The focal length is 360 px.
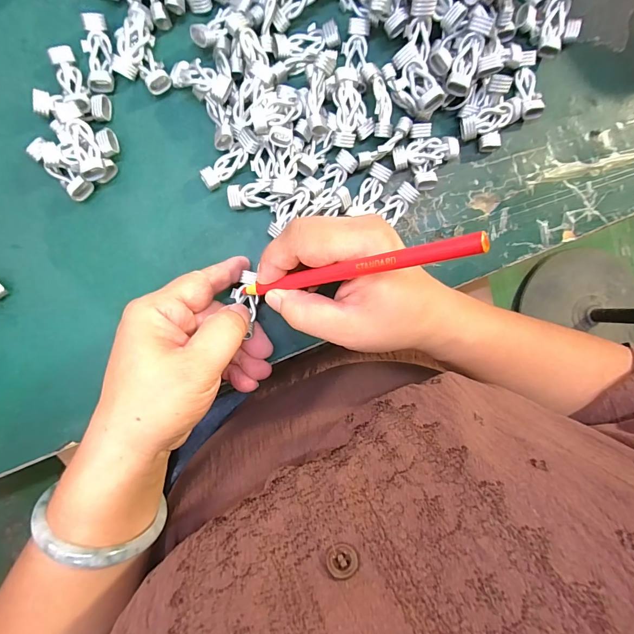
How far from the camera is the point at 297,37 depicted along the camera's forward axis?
24.8 cm

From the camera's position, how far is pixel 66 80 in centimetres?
23.3

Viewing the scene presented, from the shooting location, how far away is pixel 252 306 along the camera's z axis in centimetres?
23.0

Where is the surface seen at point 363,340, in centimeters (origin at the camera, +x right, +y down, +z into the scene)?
(2.5, 1.3, 19.7)

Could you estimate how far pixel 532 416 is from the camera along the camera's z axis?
196 mm

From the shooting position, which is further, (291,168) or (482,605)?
(291,168)

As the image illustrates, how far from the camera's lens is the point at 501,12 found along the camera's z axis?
0.246 m

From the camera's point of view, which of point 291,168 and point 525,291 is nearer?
point 291,168

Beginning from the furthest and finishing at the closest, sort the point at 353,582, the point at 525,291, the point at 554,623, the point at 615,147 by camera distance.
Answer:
the point at 525,291
the point at 615,147
the point at 353,582
the point at 554,623

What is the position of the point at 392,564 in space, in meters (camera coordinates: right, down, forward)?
(0.029, 0.095, 0.138)

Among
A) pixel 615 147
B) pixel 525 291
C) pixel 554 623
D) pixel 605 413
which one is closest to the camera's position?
pixel 554 623

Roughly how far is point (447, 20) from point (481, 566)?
29.6cm

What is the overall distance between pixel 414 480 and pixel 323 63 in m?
0.242

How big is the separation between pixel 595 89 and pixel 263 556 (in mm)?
363

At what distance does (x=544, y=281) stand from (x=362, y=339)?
3.309ft

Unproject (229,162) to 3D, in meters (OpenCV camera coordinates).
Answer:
(-0.059, -0.103, 0.242)

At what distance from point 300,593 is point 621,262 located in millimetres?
1269

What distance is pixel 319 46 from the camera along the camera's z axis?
24.4 centimetres

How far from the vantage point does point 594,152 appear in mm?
268

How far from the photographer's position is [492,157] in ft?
0.861

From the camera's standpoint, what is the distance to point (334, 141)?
245 mm

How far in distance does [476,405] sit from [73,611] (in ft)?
0.775

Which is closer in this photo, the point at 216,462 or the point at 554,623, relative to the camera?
the point at 554,623
